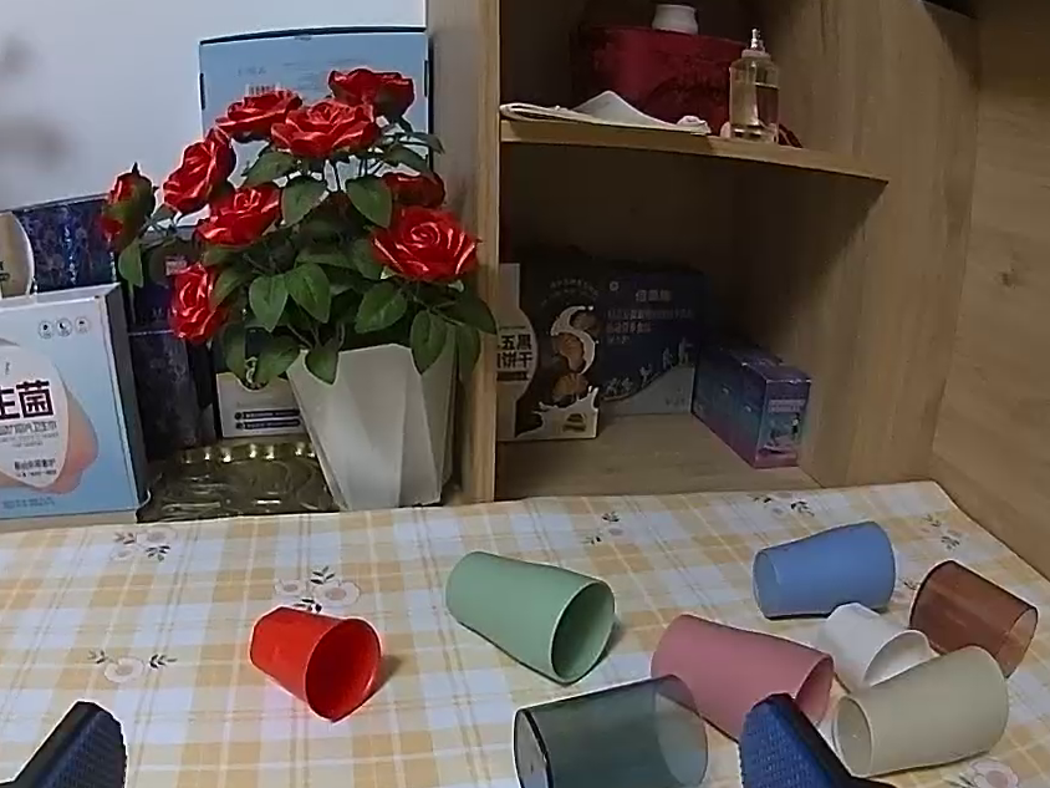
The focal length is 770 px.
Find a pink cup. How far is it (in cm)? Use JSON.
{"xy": [727, 665], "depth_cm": 42.8}
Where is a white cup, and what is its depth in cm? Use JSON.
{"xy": [941, 710], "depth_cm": 37.2}
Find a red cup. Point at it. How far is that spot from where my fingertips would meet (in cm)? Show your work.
Where the fingertips would meet: at (426, 684), depth ≈ 13.1 cm
Red cup: at (325, 659), depth ≈ 48.2 cm
Ahead = object depth - fingertip depth = 48.2 - 13.1 = 35.1 cm
Right of the fingertips ≈ -6.6 cm
Down from the fingertips ≈ 7.8 cm
Straight-line distance = √(ahead² + right² + down²) = √(35.1² + (-6.6)² + 7.8²) = 36.6 cm
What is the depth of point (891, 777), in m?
0.39
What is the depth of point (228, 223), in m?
0.54
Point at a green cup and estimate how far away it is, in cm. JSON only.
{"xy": [546, 614], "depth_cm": 47.5}
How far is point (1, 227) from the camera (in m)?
0.74
